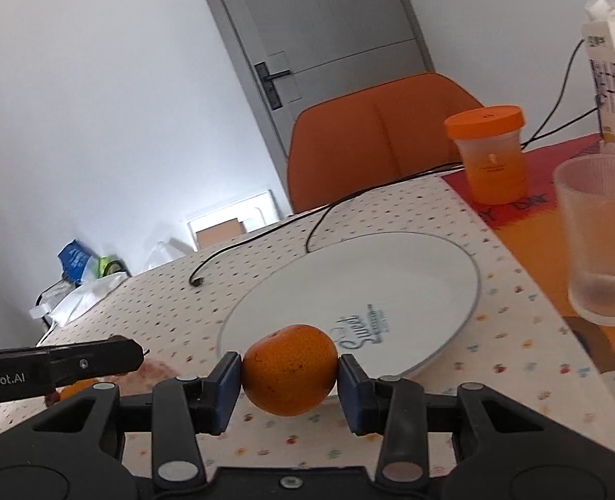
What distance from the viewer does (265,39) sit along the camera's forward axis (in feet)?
5.217

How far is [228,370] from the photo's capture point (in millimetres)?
114

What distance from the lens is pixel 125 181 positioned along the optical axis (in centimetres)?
185.2

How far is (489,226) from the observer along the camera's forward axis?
391mm

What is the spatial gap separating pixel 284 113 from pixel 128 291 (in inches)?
52.29

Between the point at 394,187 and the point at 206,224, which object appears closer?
the point at 394,187

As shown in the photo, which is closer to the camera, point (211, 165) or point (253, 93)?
point (253, 93)

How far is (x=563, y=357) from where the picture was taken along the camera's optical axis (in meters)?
0.195

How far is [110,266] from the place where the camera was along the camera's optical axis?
1901 mm

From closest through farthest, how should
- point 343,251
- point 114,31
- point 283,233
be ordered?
point 343,251 → point 283,233 → point 114,31

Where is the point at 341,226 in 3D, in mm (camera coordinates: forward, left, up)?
(528, -46, 33)

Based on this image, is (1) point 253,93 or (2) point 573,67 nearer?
(2) point 573,67

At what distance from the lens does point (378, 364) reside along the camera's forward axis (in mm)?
257

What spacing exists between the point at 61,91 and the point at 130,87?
437mm

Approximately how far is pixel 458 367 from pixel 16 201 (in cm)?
252.2

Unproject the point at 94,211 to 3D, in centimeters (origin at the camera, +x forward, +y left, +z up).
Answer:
(190.8, 118.8, 23.0)

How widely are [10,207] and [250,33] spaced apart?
177.6cm

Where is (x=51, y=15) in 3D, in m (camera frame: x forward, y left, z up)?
(1.450, 1.371, 1.315)

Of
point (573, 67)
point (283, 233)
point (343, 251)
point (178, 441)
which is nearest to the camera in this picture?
point (178, 441)

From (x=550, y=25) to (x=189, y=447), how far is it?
106.2 cm

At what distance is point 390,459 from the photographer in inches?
2.35

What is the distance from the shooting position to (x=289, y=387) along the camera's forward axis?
120 millimetres

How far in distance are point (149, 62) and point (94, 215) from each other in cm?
89.6
